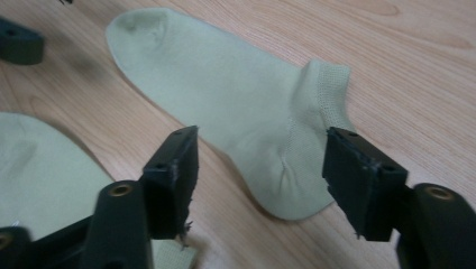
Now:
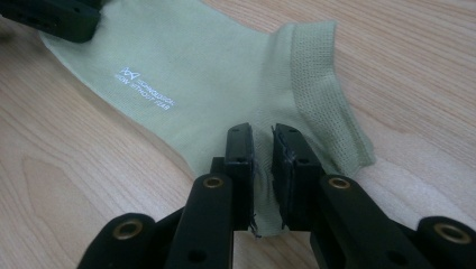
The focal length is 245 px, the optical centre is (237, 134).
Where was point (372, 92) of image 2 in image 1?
[366, 114]
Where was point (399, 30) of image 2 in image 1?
[391, 65]
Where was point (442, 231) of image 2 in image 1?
on the gripper
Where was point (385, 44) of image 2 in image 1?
[379, 75]
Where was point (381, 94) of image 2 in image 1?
[373, 116]
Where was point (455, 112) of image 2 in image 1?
[430, 135]
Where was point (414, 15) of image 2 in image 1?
[404, 53]
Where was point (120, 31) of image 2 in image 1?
[160, 47]
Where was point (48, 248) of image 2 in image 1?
hidden
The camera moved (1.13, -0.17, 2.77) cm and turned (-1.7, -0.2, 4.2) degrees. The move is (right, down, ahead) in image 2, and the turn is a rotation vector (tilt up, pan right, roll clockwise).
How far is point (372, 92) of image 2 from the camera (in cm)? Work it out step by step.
In image 1: (366, 114)
Lens distortion: small
Corrected for the turn = (366, 114) rotated by (1.7, 0.2, -4.2) degrees = (365, 97)
Shift in x = 365 - 372 = -7 px, too small to triangulate
Depth by eye: about 12.1 cm
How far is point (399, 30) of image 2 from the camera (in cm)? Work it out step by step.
In image 1: (391, 65)
Lens distortion: small
Corrected for the turn = (391, 65) rotated by (1.7, 0.2, -4.2) degrees = (388, 46)
Shift in y = 46 - 30 = 16 px
Pixels from centre = 46 - 134 = -88 px
Depth = (focal length * move down - pixels from centre * move ahead) / shift = (245 * (-0.17) - (-88) * 2.77) / 16 = (-41.65 - (-243.76)) / 16 = 202.11 / 16 = 12.6 cm
